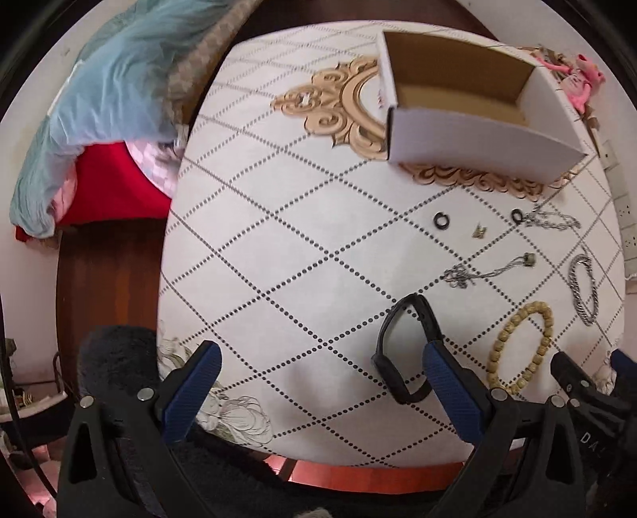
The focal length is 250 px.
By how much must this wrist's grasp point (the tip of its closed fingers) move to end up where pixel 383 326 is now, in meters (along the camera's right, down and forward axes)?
(0.046, 0.005, 0.040)

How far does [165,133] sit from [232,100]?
0.146 metres

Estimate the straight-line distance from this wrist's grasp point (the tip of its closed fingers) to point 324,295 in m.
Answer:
0.058

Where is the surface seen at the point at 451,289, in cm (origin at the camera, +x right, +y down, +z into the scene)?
(10.0, 1.4, 16.8)

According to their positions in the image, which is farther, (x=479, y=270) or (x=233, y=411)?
(x=233, y=411)

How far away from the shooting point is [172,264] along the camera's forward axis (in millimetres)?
218

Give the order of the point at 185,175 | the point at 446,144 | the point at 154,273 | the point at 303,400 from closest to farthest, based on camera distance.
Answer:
the point at 446,144, the point at 303,400, the point at 185,175, the point at 154,273

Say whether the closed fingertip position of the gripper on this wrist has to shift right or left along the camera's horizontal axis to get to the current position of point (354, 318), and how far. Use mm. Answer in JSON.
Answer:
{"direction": "right", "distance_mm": 26}

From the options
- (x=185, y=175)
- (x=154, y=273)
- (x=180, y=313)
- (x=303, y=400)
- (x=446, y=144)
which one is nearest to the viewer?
(x=446, y=144)

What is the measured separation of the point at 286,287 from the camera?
193 mm

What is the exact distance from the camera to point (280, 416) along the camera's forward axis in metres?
0.180

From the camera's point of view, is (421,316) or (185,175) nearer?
(421,316)

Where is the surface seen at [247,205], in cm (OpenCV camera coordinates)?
(-6.6, -5.9, 20.9)

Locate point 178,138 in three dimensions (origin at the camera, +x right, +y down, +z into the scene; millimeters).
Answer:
(-242, -226, 320)

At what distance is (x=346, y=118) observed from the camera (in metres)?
0.204

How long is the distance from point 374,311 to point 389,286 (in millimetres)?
22

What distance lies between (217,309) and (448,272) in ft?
0.643

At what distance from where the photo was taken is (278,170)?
0.208 meters

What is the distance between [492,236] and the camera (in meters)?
0.166

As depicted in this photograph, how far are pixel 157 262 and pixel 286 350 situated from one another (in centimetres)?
84.6

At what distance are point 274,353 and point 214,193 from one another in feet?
0.532

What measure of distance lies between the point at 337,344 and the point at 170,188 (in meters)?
0.434

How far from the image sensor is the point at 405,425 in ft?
0.525

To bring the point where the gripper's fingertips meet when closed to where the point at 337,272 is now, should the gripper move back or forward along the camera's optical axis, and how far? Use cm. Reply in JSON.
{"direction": "forward", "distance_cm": 5.6}

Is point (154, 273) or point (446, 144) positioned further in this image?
point (154, 273)

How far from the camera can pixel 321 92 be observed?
0.702ft

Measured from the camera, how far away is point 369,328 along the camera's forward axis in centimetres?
17.7
